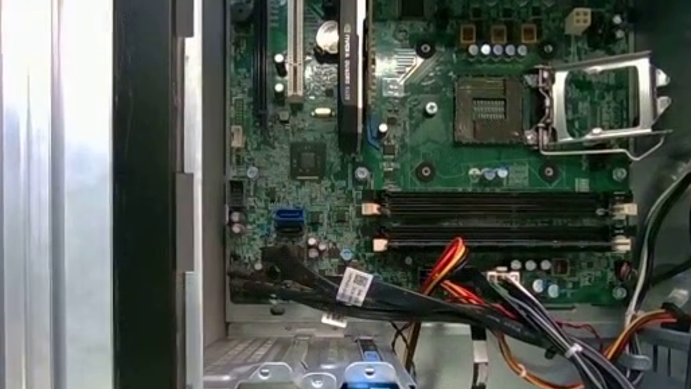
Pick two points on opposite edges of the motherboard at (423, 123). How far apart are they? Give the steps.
Real span ≈ 23.6 cm
Opposite edges: (228, 122), (625, 126)
Span in pixels = sqrt((625 - 228)^2 + (126 - 122)^2) = 397 px
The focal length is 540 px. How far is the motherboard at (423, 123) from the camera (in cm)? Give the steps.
Distance from the camera = focal length * real span / span in pixels = 540 * 23.6 / 397 = 32.1 cm
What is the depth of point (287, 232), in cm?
32.0
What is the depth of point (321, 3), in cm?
31.8
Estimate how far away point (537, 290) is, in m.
0.316
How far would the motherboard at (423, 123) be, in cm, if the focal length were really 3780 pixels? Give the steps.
Distance from the camera = focal length * real span / span in pixels = 3780 * 23.6 / 397 = 224.7 cm
